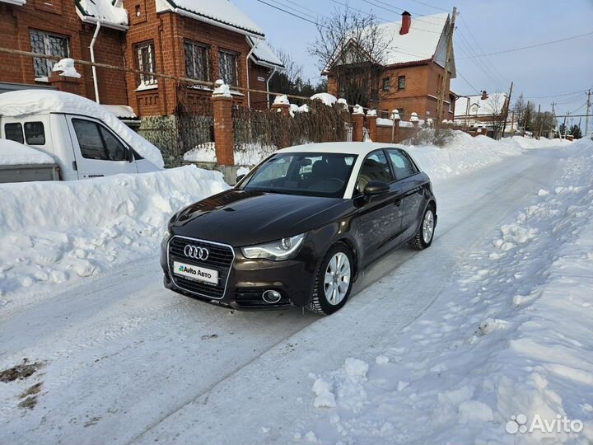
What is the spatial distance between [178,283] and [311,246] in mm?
1333

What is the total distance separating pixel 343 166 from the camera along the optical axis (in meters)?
4.73

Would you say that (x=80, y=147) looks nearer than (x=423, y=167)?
Yes

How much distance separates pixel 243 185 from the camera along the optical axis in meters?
5.21

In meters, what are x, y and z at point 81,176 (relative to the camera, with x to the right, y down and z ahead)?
(-3.72, -0.79, 7.01)

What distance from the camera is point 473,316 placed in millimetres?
3682

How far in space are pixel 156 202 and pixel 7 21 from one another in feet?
37.4

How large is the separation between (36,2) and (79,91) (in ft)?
24.6

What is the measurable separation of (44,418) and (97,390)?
1.15 ft

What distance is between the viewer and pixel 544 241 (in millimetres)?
5570

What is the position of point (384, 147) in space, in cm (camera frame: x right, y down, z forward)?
(119, -101, 549)

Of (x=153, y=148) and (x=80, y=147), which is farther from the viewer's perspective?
(x=153, y=148)

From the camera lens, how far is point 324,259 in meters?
3.76

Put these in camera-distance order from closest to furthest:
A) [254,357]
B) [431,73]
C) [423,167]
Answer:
[254,357] → [423,167] → [431,73]

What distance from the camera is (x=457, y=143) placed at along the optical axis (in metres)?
26.4

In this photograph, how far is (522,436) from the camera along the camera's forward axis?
204cm

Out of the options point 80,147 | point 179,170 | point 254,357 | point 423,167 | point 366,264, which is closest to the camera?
point 254,357

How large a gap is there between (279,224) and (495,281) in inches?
103

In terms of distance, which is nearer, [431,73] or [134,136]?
[134,136]

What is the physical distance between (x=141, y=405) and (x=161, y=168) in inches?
261

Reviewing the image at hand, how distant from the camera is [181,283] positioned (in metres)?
3.83

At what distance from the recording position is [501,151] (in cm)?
3089

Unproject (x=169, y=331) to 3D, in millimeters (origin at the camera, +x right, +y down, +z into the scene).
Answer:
(-1152, 988, 3674)
